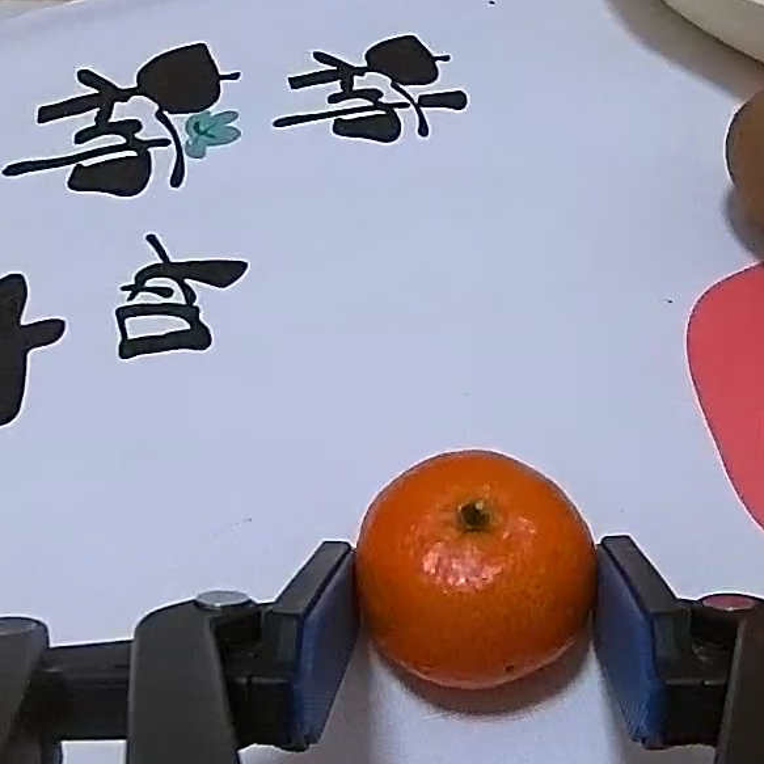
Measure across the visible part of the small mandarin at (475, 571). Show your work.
Real size ≈ 3.7 cm
Edges: (475, 451), (475, 691)
Apparent size = 691 - 451 = 240 px
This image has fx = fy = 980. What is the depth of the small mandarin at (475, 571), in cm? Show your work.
Distance = focal length × real size / apparent size = 980 × 3.7 / 240 = 15.1 cm
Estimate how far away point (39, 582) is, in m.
0.17
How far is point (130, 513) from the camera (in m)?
0.18
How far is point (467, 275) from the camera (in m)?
0.22
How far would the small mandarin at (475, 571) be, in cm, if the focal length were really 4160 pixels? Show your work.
Distance = focal length × real size / apparent size = 4160 × 3.7 / 240 = 64.1 cm
